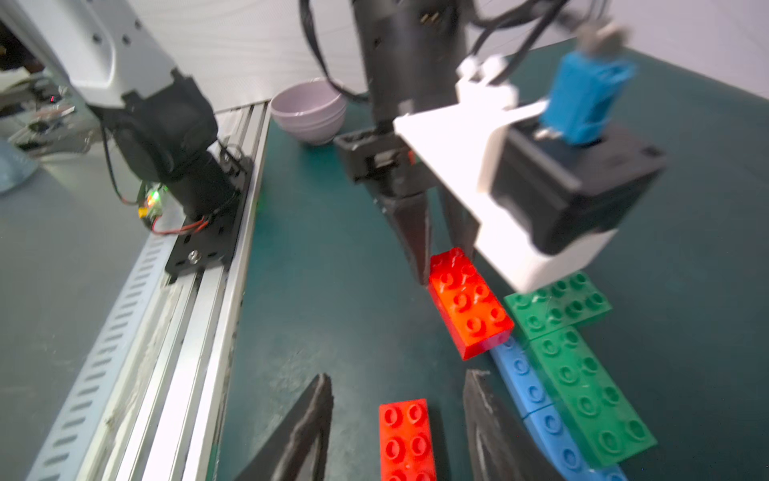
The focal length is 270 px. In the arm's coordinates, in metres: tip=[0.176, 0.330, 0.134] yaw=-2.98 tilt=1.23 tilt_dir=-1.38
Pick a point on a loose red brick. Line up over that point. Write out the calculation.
Loose red brick: at (405, 437)
Spot straight below the gripper: (401, 446)
Error right in the picture: about 0.003 m
Error up in the picture: about 0.005 m
Picture right, in the arm's axes = (cos(yaw), sin(yaw)) = (cos(-2.98), sin(-2.98)) = (-0.987, -0.161)
Picture up, in the arm's axes = (-sin(yaw), cos(yaw)) = (0.161, -0.987)
Move = error right * picture right + error up * picture up = 0.003 * (-0.987, -0.161) + 0.005 * (0.161, -0.987) = (-0.002, -0.005) m
Target = tip + move = (0.176, 0.330) + (-0.002, -0.005) = (0.174, 0.325) m
Length of the move = sqrt((-0.002)^2 + (-0.005)^2) = 0.005 m
Lined up before moving (within 0.02 m)? 0.005 < 0.02, so yes
